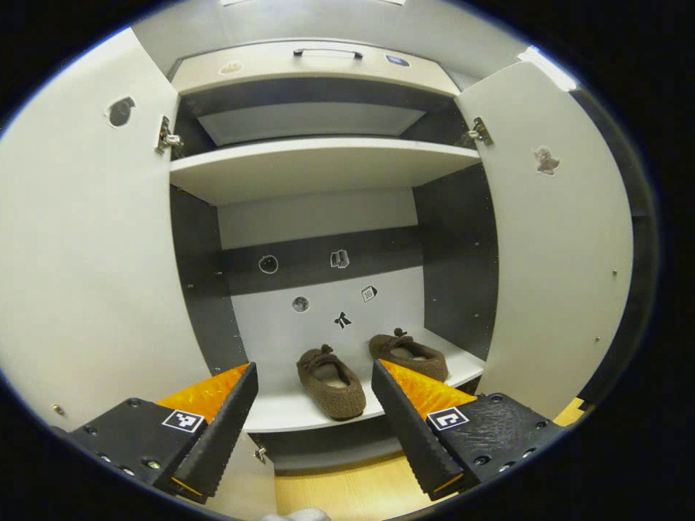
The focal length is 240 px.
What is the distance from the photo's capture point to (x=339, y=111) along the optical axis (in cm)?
40.0

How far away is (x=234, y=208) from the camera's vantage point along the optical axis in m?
0.488

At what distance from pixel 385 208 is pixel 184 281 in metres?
0.499

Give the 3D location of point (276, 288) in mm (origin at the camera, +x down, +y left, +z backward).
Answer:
(75, 166, -525)

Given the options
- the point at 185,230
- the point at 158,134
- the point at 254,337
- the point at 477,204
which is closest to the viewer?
the point at 158,134

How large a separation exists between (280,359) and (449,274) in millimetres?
488

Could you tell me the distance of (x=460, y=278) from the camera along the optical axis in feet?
1.553

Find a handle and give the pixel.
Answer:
(356, 55)

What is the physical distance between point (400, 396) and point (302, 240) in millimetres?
474

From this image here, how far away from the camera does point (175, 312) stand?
0.211 meters

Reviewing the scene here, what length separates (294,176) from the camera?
1.232 ft

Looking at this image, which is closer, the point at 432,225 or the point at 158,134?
the point at 158,134

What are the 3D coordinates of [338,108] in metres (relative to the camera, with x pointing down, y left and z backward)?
(-0.361, 0.005, -0.389)

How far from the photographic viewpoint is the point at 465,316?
46.4 centimetres

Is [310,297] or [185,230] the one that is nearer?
[185,230]

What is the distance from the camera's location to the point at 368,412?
31.6 cm

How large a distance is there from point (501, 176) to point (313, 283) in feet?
1.560

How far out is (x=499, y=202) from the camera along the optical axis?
0.316 metres
